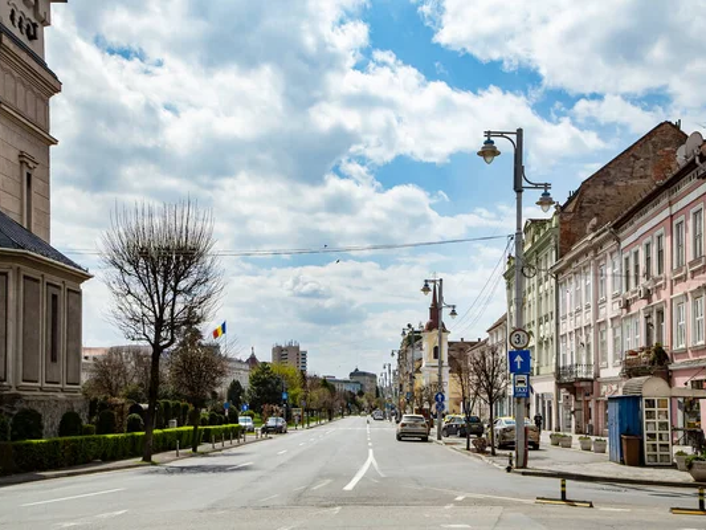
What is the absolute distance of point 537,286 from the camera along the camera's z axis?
239 feet

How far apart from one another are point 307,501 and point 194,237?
2350 centimetres

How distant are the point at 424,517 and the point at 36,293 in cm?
2538

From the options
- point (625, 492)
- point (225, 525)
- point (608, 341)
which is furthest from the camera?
point (608, 341)

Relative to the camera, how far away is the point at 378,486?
21275 millimetres

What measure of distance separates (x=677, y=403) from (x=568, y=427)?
72.4ft

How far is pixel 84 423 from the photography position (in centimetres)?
3958

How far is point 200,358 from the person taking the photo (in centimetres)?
5107

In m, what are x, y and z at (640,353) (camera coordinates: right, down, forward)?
(13.54, 4.15, 43.77)

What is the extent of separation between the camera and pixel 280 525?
13.8 m

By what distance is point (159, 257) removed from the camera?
38655mm

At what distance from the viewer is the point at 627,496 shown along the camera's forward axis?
19.9 metres

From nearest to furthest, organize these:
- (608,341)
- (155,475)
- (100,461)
(155,475), (100,461), (608,341)

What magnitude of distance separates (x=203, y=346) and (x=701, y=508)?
150ft

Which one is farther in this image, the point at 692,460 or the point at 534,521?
the point at 692,460

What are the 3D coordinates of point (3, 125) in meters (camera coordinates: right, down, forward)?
(-15.26, -6.10, 40.95)

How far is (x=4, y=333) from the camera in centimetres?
3397

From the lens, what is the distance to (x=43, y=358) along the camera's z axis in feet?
121

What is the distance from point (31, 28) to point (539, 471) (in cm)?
3303

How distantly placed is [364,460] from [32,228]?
20840 mm

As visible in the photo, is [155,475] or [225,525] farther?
[155,475]

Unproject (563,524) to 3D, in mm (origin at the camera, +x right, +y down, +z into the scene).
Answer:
(3220, 3959, 14219)

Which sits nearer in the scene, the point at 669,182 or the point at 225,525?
the point at 225,525
